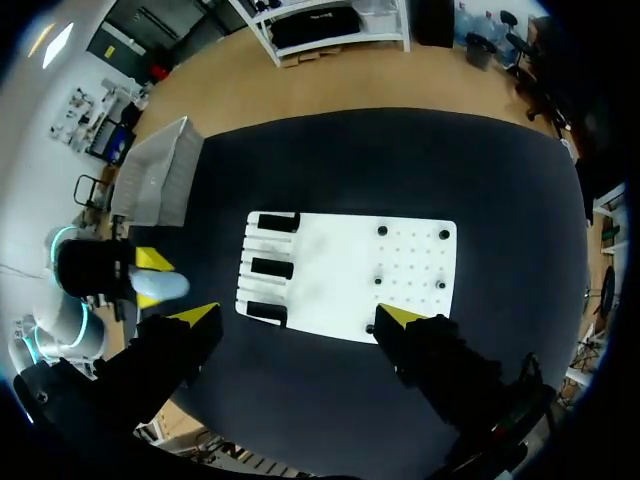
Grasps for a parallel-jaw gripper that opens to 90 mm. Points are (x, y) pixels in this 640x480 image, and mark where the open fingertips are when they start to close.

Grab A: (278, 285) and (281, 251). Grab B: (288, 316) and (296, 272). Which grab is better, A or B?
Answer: A

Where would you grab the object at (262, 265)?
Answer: [[276, 283], [280, 253]]

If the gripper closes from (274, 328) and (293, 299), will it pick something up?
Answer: Yes

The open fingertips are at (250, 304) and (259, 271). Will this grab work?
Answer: No

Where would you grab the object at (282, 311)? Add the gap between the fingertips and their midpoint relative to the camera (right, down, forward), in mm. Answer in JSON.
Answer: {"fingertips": [[270, 324], [274, 296]], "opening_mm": 42, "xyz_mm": [-46, 106, 274]}

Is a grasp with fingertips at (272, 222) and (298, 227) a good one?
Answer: No

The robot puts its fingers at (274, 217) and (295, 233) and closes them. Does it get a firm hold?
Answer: No

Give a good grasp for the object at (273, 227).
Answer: [[282, 239], [286, 210]]

